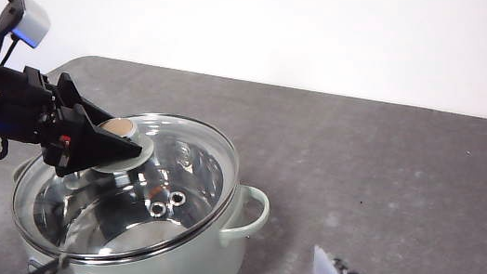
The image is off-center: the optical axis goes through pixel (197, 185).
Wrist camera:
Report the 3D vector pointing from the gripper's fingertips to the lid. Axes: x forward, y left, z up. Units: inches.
[15.4, 0.8, 1.7]
